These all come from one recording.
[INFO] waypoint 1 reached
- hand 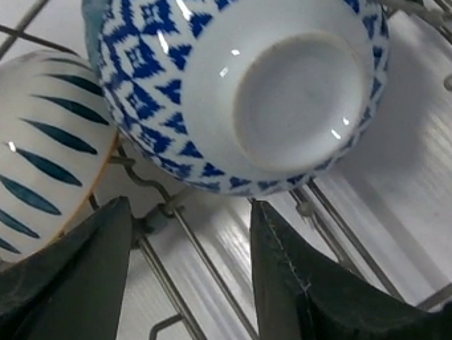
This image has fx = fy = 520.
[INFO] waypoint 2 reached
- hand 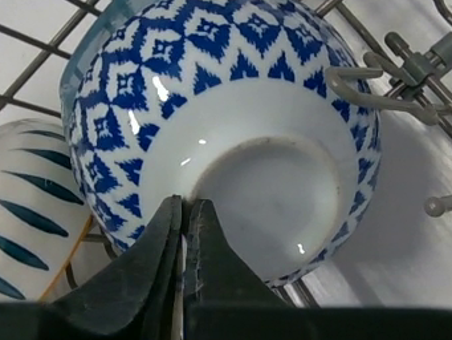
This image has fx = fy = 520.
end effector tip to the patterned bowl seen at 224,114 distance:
1 inch
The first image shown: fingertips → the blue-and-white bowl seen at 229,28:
2 inches
